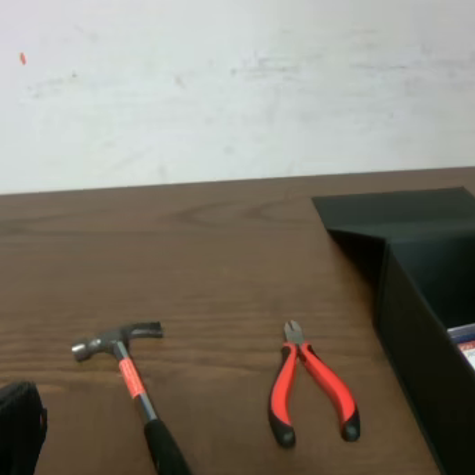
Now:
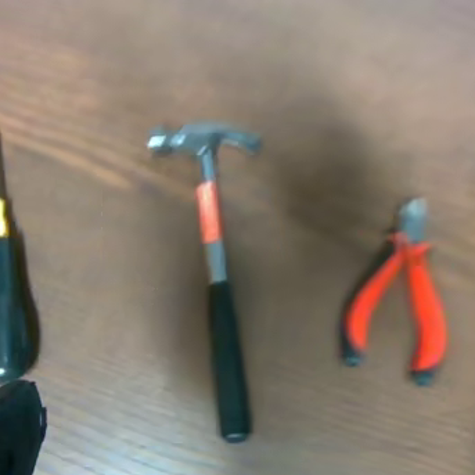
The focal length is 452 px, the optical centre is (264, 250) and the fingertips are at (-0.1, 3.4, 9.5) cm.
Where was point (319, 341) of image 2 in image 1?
[256, 445]
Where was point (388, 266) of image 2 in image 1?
[288, 363]
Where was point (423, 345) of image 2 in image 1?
[340, 404]
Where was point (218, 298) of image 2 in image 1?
[154, 432]
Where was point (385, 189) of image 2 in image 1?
[266, 325]
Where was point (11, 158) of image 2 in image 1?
out of view
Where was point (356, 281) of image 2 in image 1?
[272, 384]
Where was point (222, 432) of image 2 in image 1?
out of view
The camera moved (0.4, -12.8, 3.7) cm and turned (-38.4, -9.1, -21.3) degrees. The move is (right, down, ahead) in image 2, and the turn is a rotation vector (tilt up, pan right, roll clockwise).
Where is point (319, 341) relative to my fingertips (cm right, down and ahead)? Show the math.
Same point in image 1: (256, 445)
Lens distortion: small
Corrected for the turn = (256, 445) rotated by (38.4, 9.1, 21.3) degrees = (317, 133)
Disparity in y = 133 − 341 = -208 px
Pixels from centre = 133 − 250 = -117 px
Depth = (focal length × move down − pixels from centre × move ahead) / disparity = (452 × (-12.8) − (-117) × 3.7) / (-208) = (-5785.6 − (-432.9)) / (-208) = -5352.7 / (-208) = 25.7 cm
Right of the camera = (x − centre x) × depth / focal length = (319 − 264) × 25.7 / 452 = 3.1 cm
Down from the camera = (y − centre y) × depth / focal length = (341 − 250) × 25.7 / 452 = 5.2 cm
From the fingertips = (right, down, depth) − fingertips = (3.1, 5.2, 25.7) − (-0.1, 3.4, 9.5) = (3.2, 1.8, 16.2) cm
Is that point where the fingertips would close? no
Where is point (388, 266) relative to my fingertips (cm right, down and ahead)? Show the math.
Same point in image 1: (288, 363)
Lens distortion: small
Corrected for the turn = (288, 363) rotated by (38.4, 9.1, 21.3) degrees = (380, 68)
Disparity in y = 68 − 266 = -198 px
Pixels from centre = 68 − 250 = -182 px
Depth = (focal length × move down − pixels from centre × move ahead) / disparity = (452 × (-12.8) − (-182) × 3.7) / (-198) = (-5785.6 − (-673.4)) / (-198) = -5112.2 / (-198) = 25.8 cm
Right of the camera = (x − centre x) × depth / focal length = (388 − 264) × 25.8 / 452 = 7.1 cm
Down from the camera = (y − centre y) × depth / focal length = (266 − 250) × 25.8 / 452 = 0.9 cm
From the fingertips = (right, down, depth) − fingertips = (7.1, 0.9, 25.8) − (-0.1, 3.4, 9.5) = (7.2, -2.5, 16.3) cm
Is that point where the fingertips would close? no
